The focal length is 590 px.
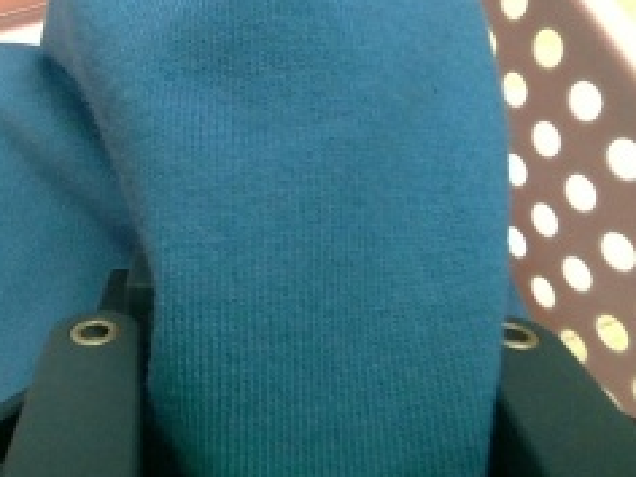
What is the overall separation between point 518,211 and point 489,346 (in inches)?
4.15

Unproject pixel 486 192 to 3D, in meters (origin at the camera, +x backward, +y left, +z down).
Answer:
(-0.072, -0.019, -0.005)

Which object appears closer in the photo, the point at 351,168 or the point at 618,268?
the point at 351,168

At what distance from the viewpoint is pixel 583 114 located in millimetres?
137

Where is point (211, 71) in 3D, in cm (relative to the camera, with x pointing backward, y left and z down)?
(-6.8, 1.3, -2.0)

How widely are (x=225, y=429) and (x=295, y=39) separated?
4.5cm

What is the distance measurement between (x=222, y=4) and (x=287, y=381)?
0.045m

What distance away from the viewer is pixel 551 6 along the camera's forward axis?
0.137 metres

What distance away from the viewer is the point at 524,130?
15.6 cm

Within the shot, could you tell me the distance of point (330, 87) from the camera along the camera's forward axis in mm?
68

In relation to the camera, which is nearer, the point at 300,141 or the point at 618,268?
the point at 300,141

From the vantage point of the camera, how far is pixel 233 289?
0.065 meters

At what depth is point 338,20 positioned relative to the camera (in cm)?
6.9

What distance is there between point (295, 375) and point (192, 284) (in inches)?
0.59

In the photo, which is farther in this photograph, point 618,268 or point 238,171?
point 618,268

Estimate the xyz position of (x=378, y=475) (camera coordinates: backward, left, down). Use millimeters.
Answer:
(-65, -6, 25)

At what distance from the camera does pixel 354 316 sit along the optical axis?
6.6cm

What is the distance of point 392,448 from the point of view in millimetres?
66

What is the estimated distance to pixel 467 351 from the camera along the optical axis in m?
0.069

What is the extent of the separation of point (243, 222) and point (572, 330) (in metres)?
0.124

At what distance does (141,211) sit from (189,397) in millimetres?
22
